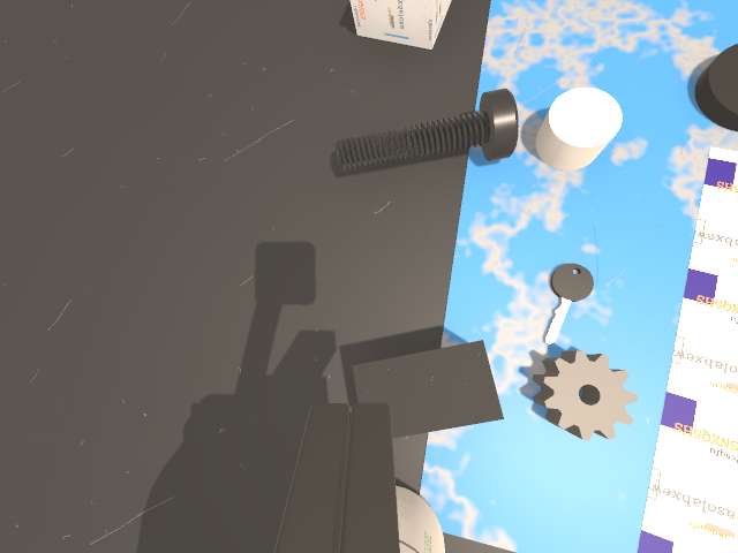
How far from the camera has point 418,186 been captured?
9.17 inches

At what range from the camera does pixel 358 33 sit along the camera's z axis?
0.263m

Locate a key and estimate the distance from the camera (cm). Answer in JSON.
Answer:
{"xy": [567, 294], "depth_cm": 20.1}

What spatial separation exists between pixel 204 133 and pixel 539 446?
0.297 metres

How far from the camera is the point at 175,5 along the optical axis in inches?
11.78

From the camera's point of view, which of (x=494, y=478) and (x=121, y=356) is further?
(x=121, y=356)

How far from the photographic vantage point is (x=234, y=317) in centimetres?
23.3

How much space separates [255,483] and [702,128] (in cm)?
33.3

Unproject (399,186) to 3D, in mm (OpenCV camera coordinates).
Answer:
(20, -59, 235)

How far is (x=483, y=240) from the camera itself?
218 millimetres

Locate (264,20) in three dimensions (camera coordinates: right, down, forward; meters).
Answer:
(-0.081, -0.199, 0.282)

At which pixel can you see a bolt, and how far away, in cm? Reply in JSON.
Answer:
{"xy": [442, 135], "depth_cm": 20.8}

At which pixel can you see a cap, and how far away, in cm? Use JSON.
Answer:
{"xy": [578, 128], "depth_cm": 19.8}

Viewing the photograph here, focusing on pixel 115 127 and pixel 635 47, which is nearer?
pixel 635 47

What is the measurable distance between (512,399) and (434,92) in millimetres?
200

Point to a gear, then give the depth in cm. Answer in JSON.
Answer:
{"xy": [596, 394], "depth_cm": 17.7}

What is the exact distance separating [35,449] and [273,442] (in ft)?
0.530

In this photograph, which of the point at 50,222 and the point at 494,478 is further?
the point at 50,222

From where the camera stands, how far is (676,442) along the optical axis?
7.15 inches

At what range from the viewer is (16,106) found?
30.2 centimetres

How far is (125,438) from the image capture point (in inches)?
8.91

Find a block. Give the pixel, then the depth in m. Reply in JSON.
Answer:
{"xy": [431, 388], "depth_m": 0.161}
